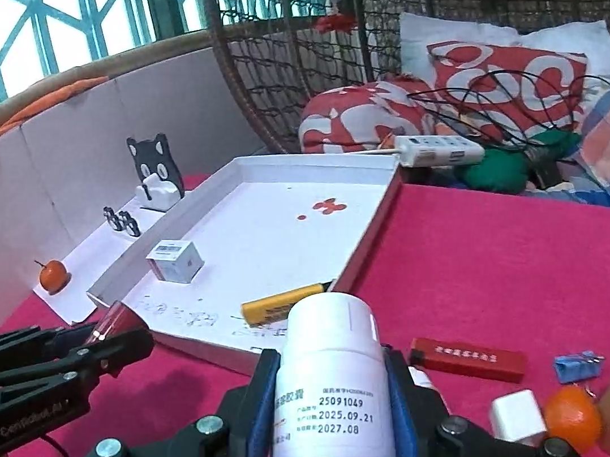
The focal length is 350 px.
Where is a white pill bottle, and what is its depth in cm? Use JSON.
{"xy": [331, 394], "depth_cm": 8.5}
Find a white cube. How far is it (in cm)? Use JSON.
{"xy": [517, 417], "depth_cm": 15.5}
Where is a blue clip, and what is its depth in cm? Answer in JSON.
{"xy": [576, 366], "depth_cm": 17.7}
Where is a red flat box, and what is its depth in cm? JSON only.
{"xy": [468, 359], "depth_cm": 20.8}
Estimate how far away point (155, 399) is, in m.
0.24
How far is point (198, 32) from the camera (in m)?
0.60
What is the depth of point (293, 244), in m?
0.36
